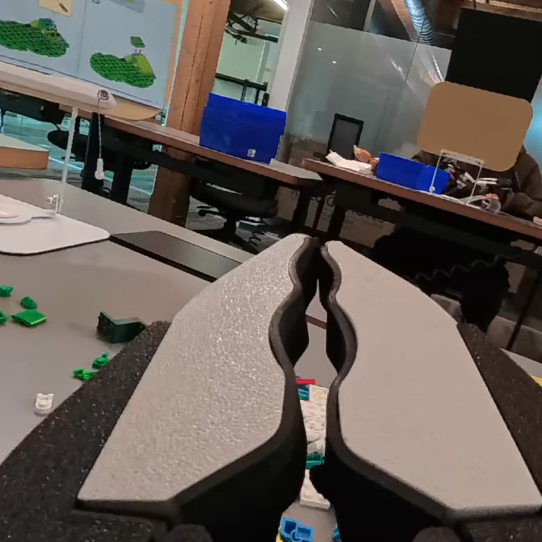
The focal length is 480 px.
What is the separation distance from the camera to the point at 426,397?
0.08 metres

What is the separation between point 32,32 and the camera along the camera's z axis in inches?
20.89

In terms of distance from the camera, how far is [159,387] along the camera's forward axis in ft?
0.27

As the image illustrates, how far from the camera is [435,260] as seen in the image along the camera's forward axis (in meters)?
1.68

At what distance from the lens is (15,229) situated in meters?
0.56

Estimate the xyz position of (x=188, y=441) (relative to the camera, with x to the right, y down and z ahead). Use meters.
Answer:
(-0.011, 0.026, 0.072)

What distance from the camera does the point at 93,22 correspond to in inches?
21.93

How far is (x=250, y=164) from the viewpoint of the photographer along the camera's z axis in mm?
1870

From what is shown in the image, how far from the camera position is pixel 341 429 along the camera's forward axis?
7.2cm

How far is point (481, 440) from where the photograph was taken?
0.07 metres
